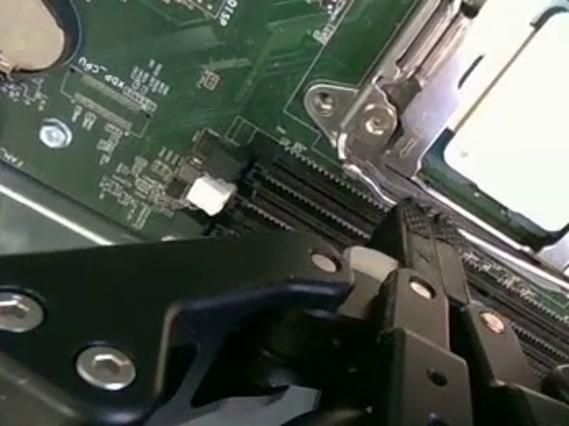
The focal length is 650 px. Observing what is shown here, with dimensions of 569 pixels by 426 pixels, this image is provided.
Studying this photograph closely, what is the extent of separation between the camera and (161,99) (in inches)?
6.57

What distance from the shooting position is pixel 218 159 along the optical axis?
155mm

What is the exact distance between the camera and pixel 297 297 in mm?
102

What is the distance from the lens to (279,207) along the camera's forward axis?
0.17 m

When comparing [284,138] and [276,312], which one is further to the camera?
[284,138]

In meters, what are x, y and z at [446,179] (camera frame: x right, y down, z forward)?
(0.041, -0.008, 0.161)

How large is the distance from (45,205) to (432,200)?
4.01 inches

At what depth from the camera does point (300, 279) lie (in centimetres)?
10.3

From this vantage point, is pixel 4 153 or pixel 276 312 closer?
pixel 276 312

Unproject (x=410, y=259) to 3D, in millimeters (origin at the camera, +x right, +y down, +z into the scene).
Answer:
(25, 9, 129)

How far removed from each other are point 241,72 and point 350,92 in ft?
0.09

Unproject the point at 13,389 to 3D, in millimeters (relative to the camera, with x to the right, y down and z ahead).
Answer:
(-27, 18, 67)

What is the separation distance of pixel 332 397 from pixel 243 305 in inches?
0.93

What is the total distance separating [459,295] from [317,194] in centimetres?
5.6

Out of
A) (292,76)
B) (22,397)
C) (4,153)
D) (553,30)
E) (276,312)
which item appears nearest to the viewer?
(22,397)

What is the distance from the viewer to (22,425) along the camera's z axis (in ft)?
0.23

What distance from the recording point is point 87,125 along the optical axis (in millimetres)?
173

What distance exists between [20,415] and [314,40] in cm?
10.9

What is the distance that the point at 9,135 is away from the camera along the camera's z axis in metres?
0.18

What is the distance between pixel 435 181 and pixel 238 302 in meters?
0.08

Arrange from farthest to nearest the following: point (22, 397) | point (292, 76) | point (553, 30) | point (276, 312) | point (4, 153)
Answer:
point (4, 153), point (292, 76), point (553, 30), point (276, 312), point (22, 397)

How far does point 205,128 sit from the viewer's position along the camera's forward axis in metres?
0.17

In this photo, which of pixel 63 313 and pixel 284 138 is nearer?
pixel 63 313
